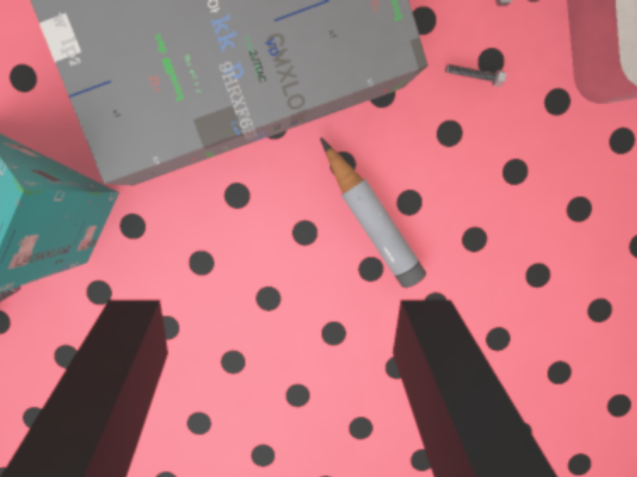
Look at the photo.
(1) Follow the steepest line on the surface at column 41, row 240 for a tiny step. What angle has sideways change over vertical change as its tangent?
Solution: 0 deg.
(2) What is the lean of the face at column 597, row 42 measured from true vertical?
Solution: 0 deg.
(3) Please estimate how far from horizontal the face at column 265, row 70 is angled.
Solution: 0 deg.
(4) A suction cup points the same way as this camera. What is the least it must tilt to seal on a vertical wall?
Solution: 83 deg.
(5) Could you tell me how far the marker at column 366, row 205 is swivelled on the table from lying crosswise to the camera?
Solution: 56 deg.
